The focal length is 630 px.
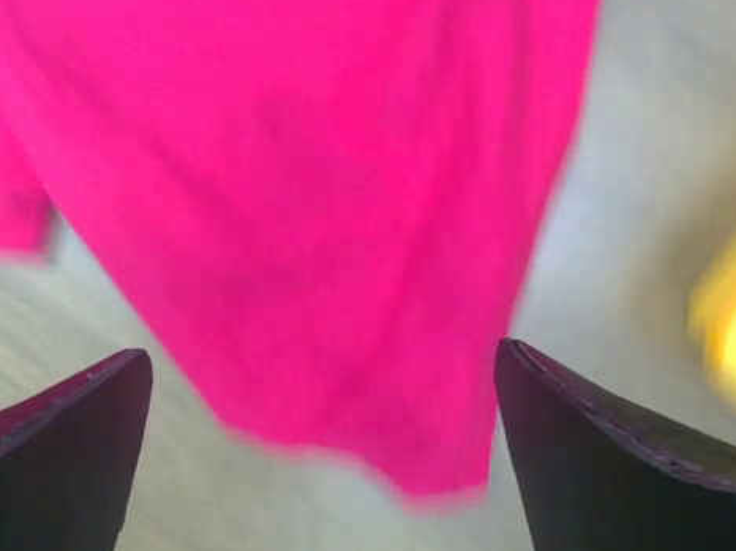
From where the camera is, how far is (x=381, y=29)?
266 mm

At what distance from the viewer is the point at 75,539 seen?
3.93 inches

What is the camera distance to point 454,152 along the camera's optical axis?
27.4 centimetres

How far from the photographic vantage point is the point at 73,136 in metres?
0.266

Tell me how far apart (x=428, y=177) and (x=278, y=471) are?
158 millimetres

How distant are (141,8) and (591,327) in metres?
0.244

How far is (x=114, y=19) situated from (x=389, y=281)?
0.549 ft

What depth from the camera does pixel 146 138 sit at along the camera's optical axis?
27.2 cm

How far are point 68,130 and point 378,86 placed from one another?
13.6 centimetres

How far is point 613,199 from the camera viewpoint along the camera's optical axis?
276 millimetres

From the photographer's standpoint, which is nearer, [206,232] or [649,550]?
[649,550]

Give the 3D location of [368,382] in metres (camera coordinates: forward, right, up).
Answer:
(0.293, 0.000, -0.050)

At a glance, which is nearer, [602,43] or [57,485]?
[57,485]

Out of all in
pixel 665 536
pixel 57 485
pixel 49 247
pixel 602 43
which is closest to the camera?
pixel 665 536

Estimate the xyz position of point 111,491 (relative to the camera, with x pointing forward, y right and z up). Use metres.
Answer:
(0.116, -0.049, -0.041)

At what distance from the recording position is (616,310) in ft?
0.934

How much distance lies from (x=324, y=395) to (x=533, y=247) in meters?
0.117

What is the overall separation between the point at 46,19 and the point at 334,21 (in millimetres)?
127

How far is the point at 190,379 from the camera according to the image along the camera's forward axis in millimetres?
297

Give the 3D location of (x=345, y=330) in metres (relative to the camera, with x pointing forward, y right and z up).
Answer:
(0.289, -0.011, -0.025)

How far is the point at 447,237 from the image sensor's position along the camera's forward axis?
28.0 cm

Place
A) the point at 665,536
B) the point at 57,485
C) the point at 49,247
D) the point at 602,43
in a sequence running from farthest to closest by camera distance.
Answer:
1. the point at 49,247
2. the point at 602,43
3. the point at 57,485
4. the point at 665,536
